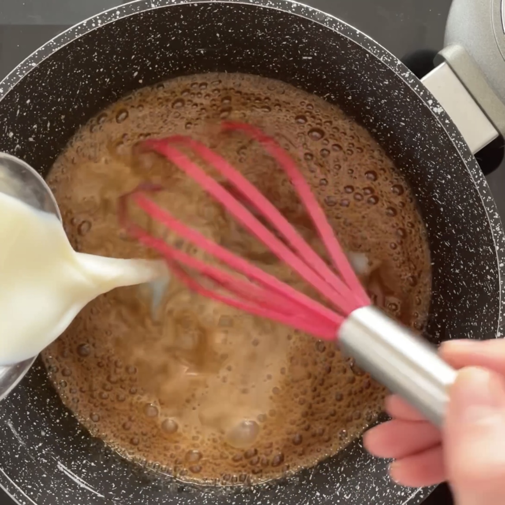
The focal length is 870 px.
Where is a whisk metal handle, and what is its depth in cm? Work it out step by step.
Location: (398, 360)
Edges: (348, 317), (447, 403)
Size in the image = √((447 - 348)² + (403 - 317)²) = 131 px
Physical size ≈ 4.7 cm
Distance from the camera = focal length × physical size / size in the image = 870 × 4.7 / 131 = 31.2 cm
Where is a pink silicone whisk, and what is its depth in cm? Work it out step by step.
Location: (277, 296)
Edges: (141, 147), (446, 399)
Size in the image = √((446 - 141)² + (399 - 147)²) = 396 px
Physical size ≈ 17.0 cm
Distance from the camera = focal length × physical size / size in the image = 870 × 17.0 / 396 = 37.3 cm
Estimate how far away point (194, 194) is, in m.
0.48
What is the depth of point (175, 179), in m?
0.48
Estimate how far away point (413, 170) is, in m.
0.46
